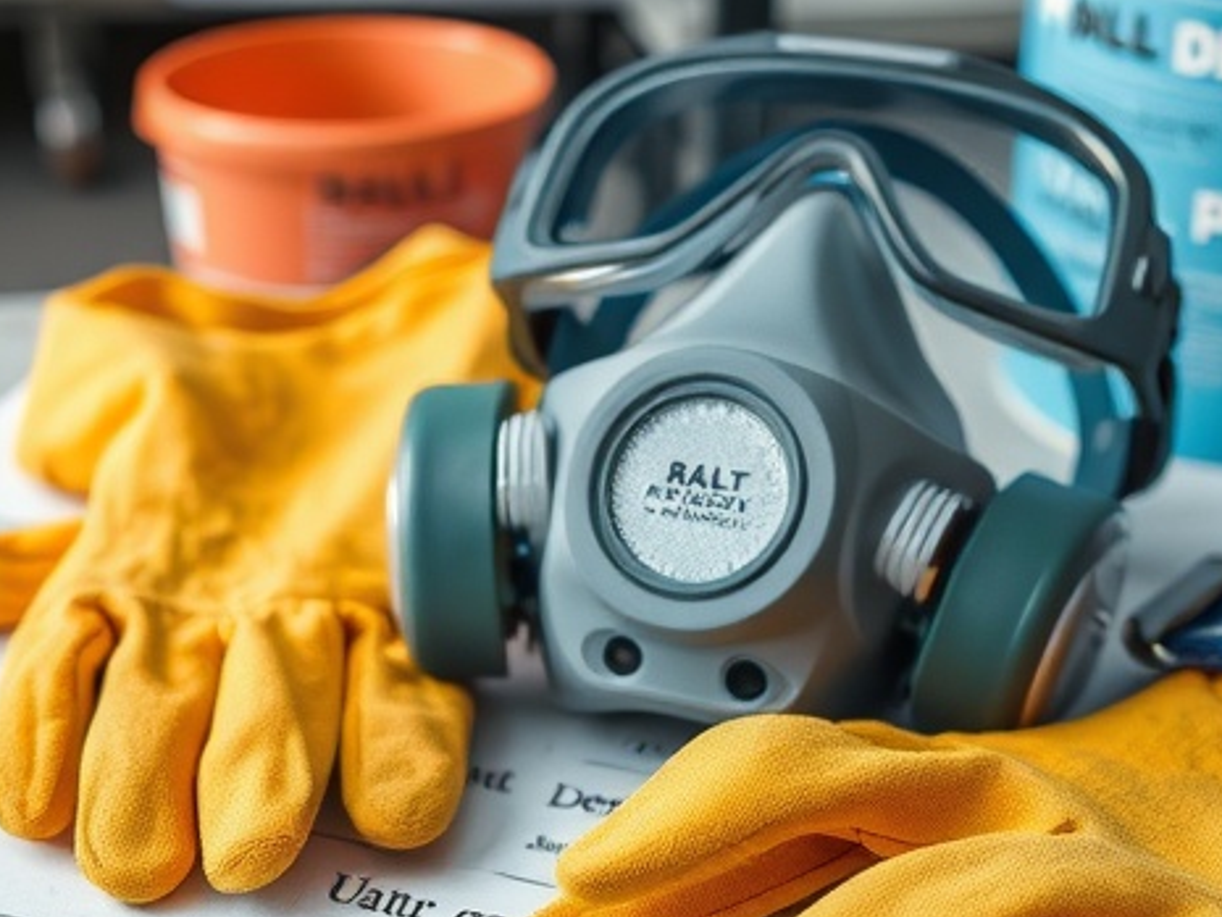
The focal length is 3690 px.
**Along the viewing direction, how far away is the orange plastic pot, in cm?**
113.2 cm

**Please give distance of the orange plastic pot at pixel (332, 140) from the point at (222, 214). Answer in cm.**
5.2 cm

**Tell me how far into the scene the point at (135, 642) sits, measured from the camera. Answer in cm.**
91.7 cm

